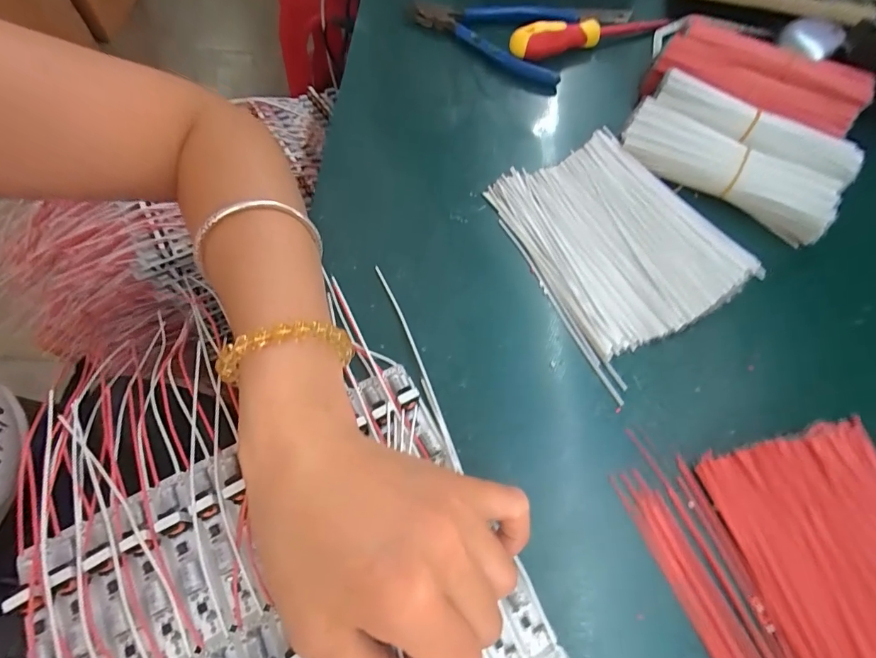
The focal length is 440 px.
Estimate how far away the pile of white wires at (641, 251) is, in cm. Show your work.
Edge pixels: (510, 167), (665, 338)
True span ≈ 15.4 cm
Apparent span = sqrt((665 - 510)^2 + (338 - 167)^2) = 231 px
Distance = focal length * true span / apparent span = 440 * 15.4 / 231 = 29.3 cm
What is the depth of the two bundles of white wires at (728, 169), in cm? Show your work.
Edge pixels: (638, 103), (840, 204)
True span ≈ 16.4 cm
Apparent span = sqrt((840 - 638)^2 + (204 - 103)^2) = 226 px
Distance = focal length * true span / apparent span = 440 * 16.4 / 226 = 31.9 cm
